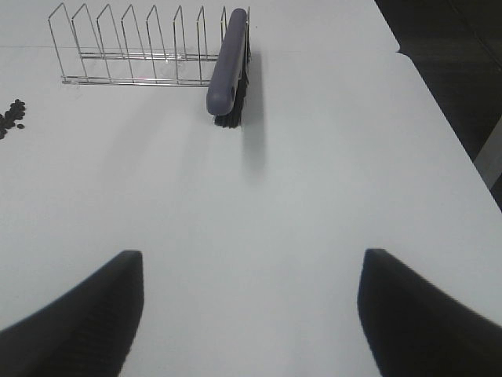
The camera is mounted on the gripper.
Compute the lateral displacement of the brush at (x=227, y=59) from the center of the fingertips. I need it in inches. Seen from the wrist camera, the brush at (x=227, y=59) is offset from the fingertips by 0.8 inches left.
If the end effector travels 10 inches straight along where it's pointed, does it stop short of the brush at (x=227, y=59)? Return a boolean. True
